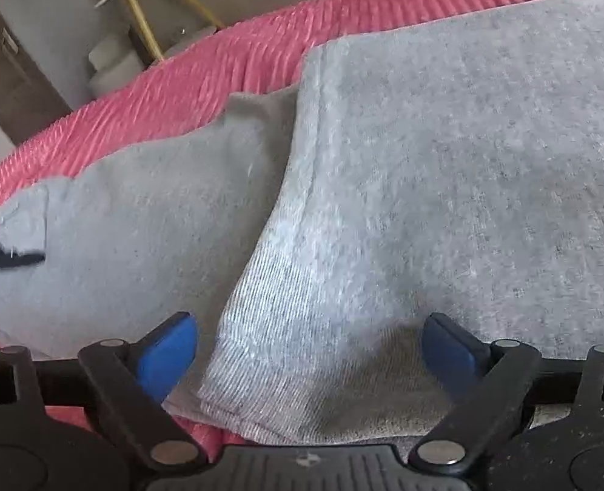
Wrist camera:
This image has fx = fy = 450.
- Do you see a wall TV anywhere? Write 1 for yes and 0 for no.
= 0
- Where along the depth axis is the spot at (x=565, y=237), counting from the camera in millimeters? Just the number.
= 140
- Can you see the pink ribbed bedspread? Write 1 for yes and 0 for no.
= 1
